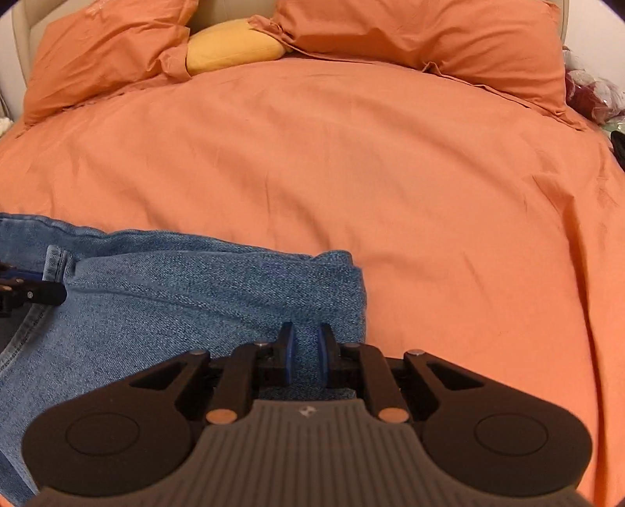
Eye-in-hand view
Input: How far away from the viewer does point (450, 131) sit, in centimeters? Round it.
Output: About 27 cm.
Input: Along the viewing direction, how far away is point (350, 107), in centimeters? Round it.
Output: About 30 cm.
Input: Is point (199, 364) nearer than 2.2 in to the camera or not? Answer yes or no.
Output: No.
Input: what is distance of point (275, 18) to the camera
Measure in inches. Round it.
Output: About 16 in.
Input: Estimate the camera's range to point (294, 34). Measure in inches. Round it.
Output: About 16 in.
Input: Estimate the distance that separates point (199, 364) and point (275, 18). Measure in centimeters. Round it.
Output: About 61 cm.
